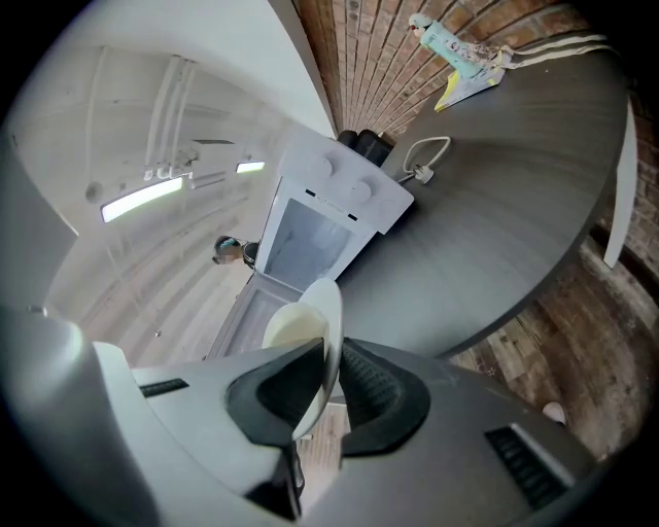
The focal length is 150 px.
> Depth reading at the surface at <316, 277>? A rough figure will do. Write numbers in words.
twenty-three inches
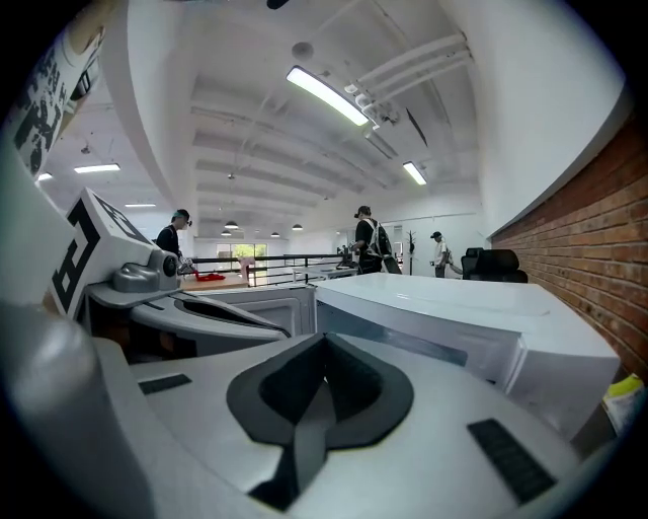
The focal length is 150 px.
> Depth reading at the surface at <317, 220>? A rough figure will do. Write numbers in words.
two hundred twenty-three inches
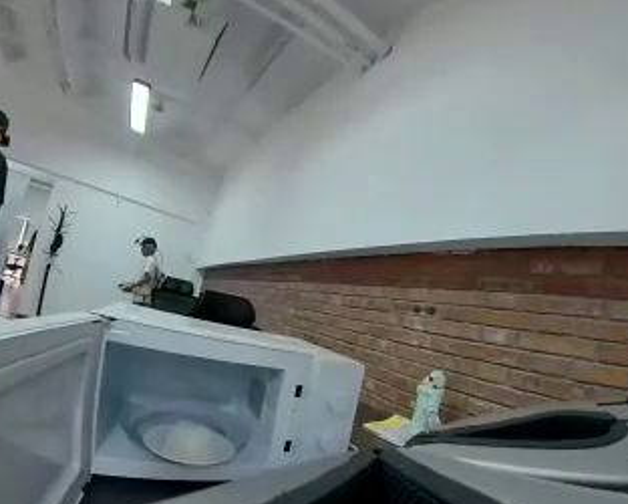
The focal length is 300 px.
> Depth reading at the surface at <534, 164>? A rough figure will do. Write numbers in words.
thirty inches
